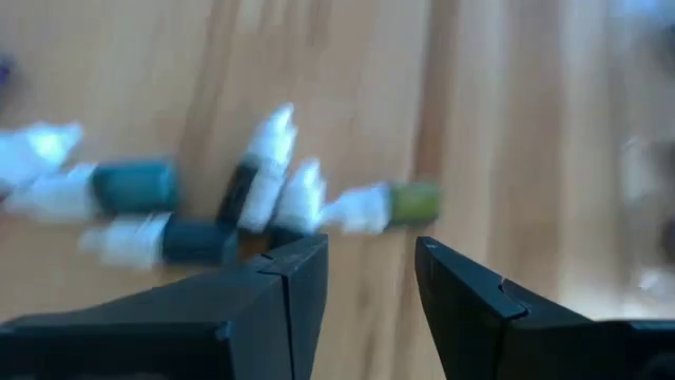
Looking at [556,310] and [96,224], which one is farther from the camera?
[96,224]

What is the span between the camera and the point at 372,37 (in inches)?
6.33

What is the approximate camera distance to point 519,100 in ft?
0.590

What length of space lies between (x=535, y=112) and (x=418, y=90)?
0.069 meters

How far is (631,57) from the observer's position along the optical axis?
0.207 metres

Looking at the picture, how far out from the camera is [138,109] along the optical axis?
0.130 meters

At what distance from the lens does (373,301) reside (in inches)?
5.74

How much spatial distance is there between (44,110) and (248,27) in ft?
0.268

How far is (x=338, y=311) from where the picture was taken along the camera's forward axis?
0.464 feet

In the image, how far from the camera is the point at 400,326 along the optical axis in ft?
0.484

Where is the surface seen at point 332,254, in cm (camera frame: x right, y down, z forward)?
(-0.5, 2.6, 14.3)

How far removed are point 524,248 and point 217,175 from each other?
14.8 centimetres

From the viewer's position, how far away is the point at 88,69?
0.127 metres

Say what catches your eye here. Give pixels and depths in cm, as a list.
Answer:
- loose food coloring bottles [253, 202]: 12.2 cm
- olive-bodied bottle [397, 202]: 14.2 cm

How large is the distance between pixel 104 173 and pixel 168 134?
3.0cm

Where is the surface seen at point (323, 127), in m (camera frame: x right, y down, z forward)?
(-0.009, -0.028, 0.149)

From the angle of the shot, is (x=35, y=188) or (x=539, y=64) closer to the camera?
(x=35, y=188)

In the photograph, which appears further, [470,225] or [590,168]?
[590,168]
